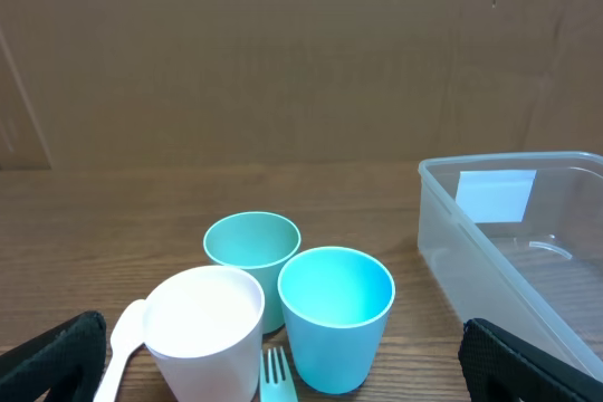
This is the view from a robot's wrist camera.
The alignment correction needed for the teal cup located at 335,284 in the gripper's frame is 38 mm to the right and 108 mm down.
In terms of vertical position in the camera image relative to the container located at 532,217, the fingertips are further down.
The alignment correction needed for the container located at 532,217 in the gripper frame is 267 mm to the right and 114 mm down.
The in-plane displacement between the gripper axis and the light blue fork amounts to 3 mm to the left and 161 mm down.
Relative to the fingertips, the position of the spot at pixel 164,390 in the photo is lower.
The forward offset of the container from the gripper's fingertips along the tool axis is 273 mm.
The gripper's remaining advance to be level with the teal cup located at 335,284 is 153 mm.
